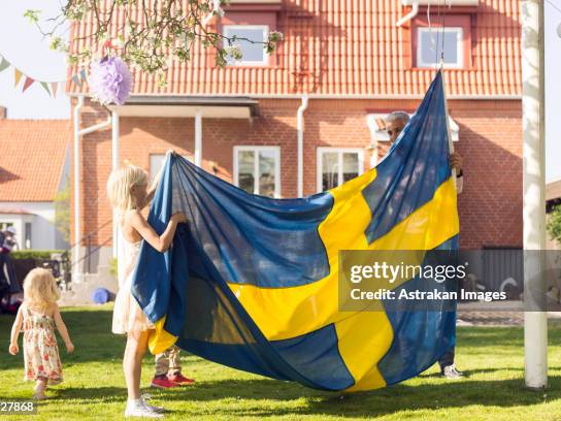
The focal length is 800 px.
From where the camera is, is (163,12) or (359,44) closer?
(163,12)

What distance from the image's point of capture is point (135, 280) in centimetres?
583

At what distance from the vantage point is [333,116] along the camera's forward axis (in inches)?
813

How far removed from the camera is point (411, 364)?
6.23 metres

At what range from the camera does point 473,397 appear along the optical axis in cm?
651

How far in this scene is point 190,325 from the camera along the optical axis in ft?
20.1

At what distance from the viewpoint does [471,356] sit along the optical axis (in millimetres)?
9021

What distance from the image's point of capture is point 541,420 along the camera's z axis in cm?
564

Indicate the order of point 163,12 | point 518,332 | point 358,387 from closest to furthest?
point 358,387, point 163,12, point 518,332

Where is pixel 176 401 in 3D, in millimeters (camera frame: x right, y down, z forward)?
(-834, 1540, 6442)

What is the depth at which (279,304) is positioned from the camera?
20.0ft

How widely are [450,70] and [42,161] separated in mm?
32876

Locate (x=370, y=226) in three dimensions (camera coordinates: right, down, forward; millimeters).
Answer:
(720, 128, 6386)

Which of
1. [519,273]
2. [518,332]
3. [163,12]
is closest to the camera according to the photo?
[163,12]

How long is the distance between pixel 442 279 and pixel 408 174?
89 centimetres

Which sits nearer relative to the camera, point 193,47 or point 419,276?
point 419,276

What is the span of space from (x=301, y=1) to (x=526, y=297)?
15386mm

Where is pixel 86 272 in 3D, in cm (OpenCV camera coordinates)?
(-495, 159, 2037)

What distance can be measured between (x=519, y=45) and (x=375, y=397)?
1644 centimetres

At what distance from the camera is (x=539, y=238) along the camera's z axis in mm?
6845

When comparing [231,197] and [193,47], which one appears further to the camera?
[193,47]

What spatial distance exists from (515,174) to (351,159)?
4284 mm

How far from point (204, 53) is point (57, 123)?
31342 millimetres
